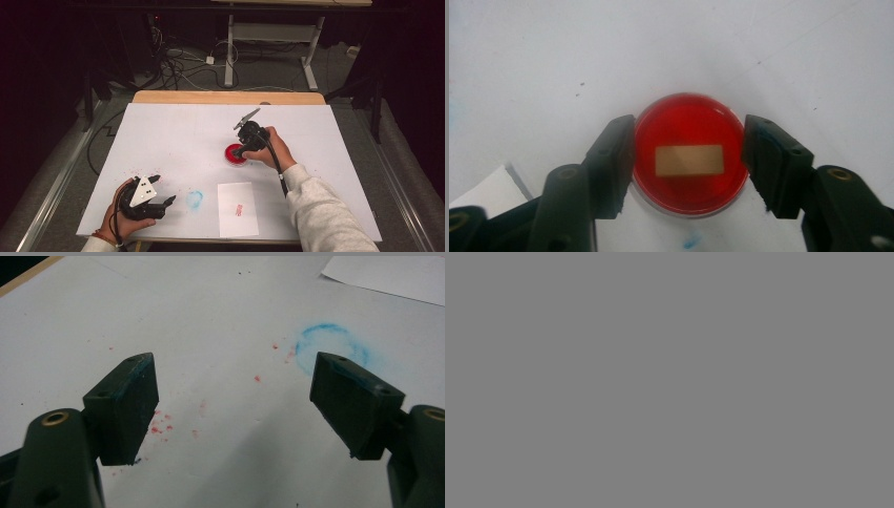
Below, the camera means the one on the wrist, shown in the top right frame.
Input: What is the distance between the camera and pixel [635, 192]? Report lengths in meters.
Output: It's roughly 0.148 m from the lens.
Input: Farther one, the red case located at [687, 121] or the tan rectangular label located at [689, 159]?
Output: It would be the red case.
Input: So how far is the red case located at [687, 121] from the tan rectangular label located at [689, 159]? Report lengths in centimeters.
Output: It's about 3.7 cm.
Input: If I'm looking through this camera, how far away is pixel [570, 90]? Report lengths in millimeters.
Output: Close to 166 mm.
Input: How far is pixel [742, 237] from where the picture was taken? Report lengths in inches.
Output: Depth: 5.6 in.
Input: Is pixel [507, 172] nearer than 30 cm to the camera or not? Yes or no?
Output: yes
